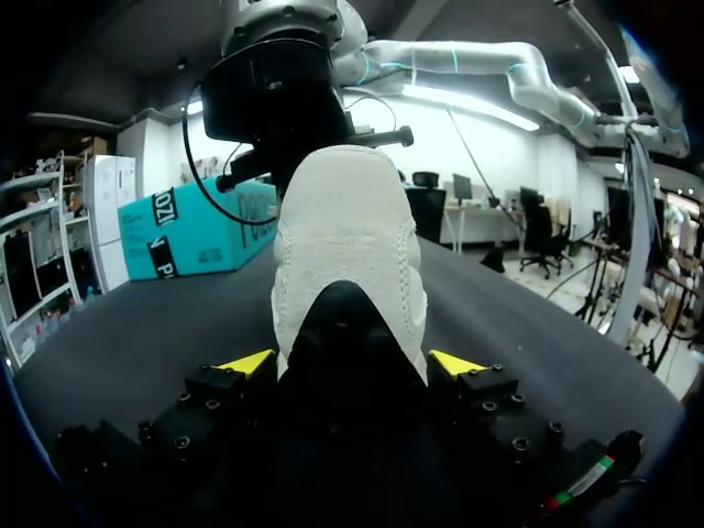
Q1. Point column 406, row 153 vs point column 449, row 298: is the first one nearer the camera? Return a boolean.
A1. False

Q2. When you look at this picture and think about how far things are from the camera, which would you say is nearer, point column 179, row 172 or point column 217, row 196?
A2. Point column 217, row 196

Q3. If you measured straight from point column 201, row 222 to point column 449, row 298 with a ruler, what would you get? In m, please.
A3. About 0.37 metres

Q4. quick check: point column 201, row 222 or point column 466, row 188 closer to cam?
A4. Point column 201, row 222

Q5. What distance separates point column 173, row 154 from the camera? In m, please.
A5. About 2.57 metres

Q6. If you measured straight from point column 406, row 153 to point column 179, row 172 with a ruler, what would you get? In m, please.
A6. About 3.55 metres

